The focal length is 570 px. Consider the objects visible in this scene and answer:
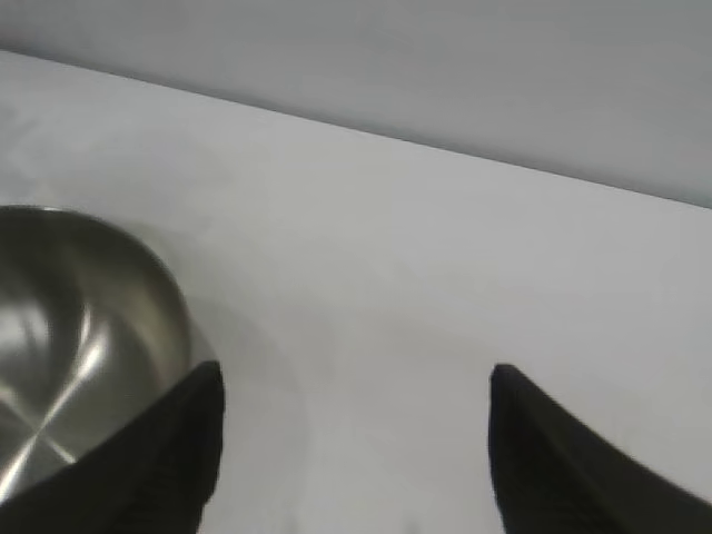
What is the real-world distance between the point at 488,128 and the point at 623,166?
0.125m

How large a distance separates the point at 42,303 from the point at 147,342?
3.12 inches

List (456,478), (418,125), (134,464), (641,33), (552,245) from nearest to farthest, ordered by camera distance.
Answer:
(134,464) < (456,478) < (641,33) < (552,245) < (418,125)

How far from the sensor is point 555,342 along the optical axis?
0.425 metres

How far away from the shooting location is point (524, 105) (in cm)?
50.6

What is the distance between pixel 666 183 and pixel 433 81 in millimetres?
230

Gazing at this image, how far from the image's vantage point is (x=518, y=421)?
102 mm

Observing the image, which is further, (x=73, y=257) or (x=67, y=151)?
(x=67, y=151)

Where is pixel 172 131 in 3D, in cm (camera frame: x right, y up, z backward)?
(-18.3, 12.1, -56.2)

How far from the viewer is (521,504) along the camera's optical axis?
10.3 centimetres

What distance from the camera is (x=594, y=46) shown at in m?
0.443

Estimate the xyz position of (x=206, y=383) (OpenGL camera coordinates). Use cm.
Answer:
(-2.9, -2.4, -10.8)

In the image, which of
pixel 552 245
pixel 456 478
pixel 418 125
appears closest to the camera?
pixel 456 478

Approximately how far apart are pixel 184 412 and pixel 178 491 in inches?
0.49

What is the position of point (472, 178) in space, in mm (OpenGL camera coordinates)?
(104, 71, -528)

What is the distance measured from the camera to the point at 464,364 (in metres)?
0.413

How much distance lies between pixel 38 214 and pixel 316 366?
21.2 centimetres

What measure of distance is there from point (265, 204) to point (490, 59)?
8.99 inches

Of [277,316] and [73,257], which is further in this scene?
[277,316]

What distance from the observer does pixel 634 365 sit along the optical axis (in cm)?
41.4

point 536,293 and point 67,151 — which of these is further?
point 67,151

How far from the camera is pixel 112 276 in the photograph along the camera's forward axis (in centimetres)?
38.1

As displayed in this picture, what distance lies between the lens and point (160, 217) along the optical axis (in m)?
0.496
